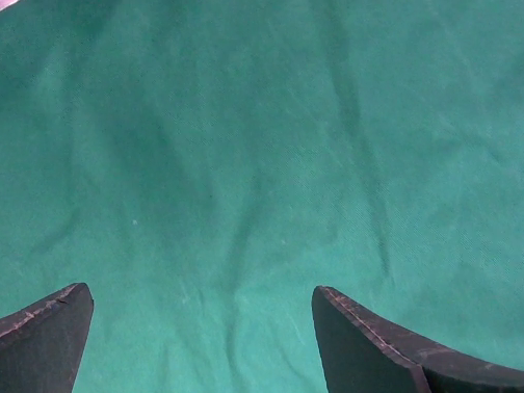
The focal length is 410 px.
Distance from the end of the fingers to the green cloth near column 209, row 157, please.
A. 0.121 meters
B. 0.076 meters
B
